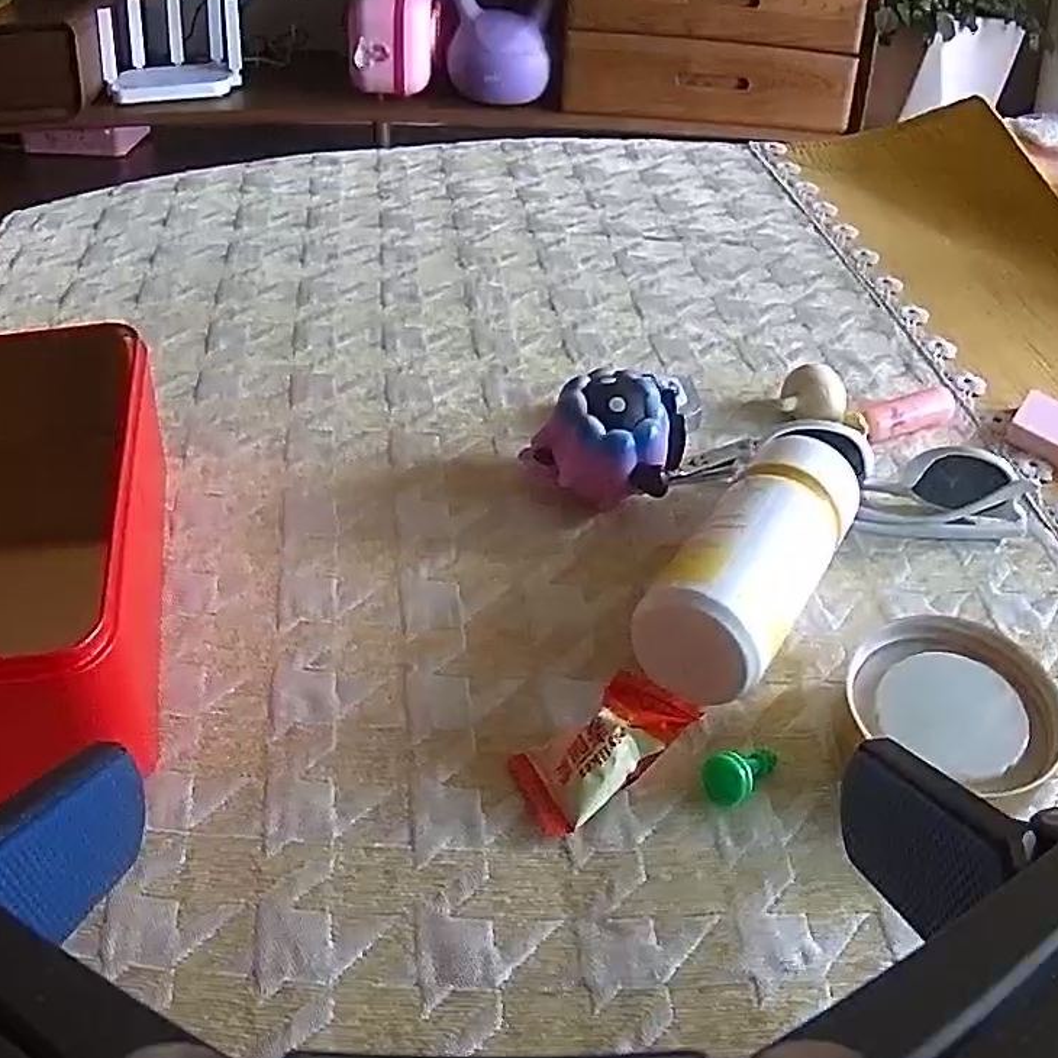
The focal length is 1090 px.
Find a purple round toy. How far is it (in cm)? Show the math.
Pixel: (609, 441)
Edges: (582, 500), (646, 373)
Apparent size = √((646 − 582)² + (500 − 373)²) = 142 px
Real size ≈ 5.3 cm
Depth = focal length × real size / apparent size = 1090 × 5.3 / 142 = 40.7 cm
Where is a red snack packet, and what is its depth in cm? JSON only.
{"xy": [594, 760], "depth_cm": 30.2}
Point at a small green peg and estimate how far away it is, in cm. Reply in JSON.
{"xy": [739, 774], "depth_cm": 30.2}
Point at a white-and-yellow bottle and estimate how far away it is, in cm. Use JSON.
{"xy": [747, 564], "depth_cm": 32.9}
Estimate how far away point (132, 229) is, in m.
0.607
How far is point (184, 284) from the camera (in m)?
0.554
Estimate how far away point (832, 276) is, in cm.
59.2
